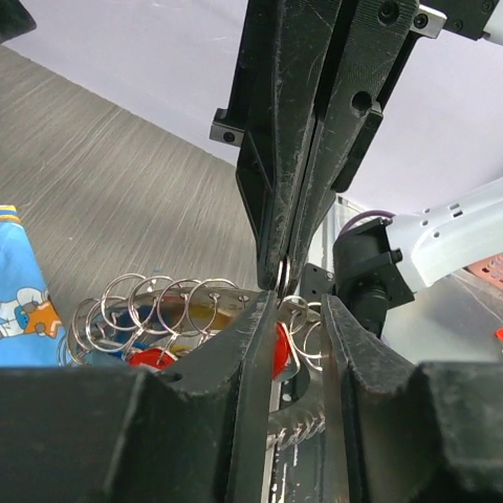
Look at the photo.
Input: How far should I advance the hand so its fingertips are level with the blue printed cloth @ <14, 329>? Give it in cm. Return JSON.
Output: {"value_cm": 6.9}
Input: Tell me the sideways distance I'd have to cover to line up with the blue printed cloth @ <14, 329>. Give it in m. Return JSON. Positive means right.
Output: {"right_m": -0.218}
